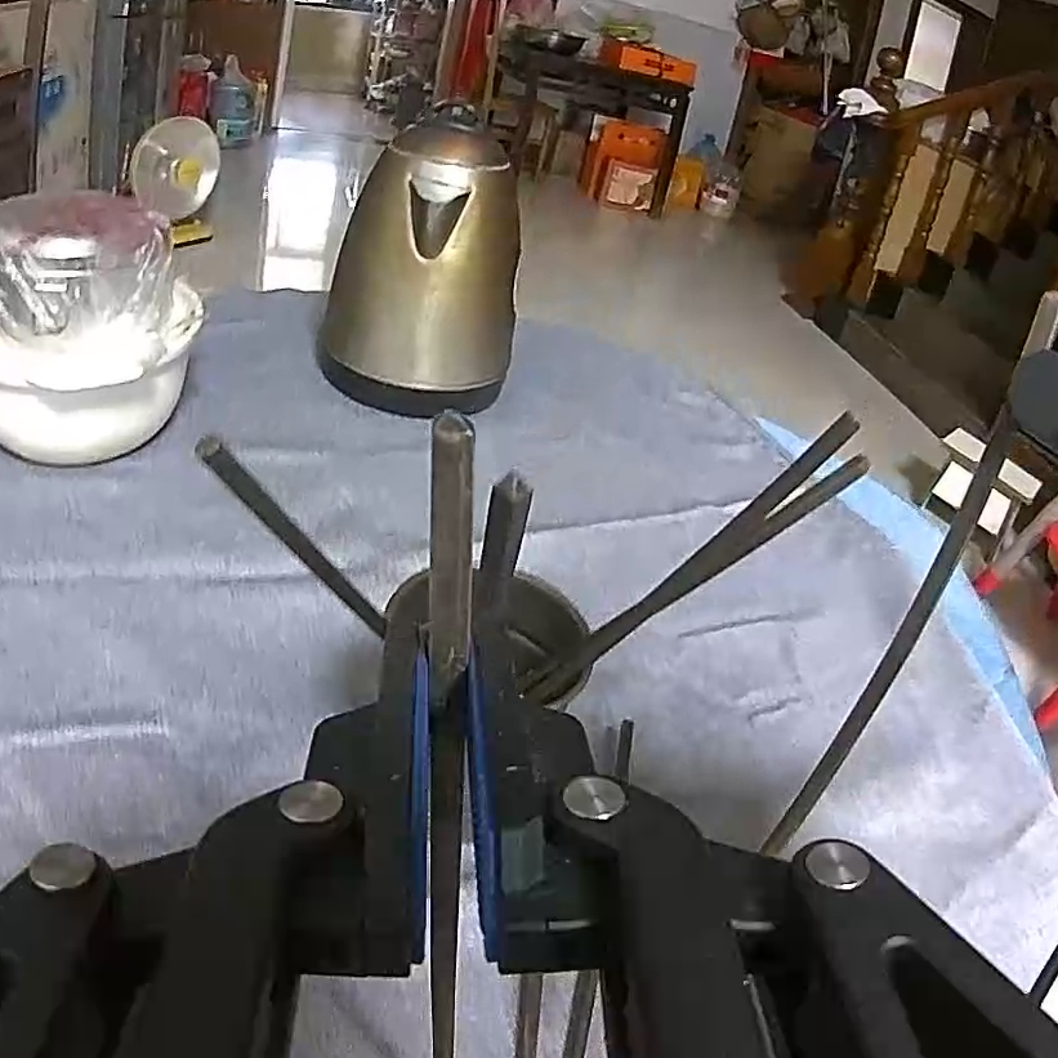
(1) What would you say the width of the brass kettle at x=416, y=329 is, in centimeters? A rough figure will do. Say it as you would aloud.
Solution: thirteen centimetres
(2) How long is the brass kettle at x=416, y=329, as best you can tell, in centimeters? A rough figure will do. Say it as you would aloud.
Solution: twenty-three centimetres
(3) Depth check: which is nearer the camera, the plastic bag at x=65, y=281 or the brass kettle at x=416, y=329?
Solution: the plastic bag
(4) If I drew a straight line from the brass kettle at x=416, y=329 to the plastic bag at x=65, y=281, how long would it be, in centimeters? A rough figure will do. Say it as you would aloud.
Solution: twenty-six centimetres
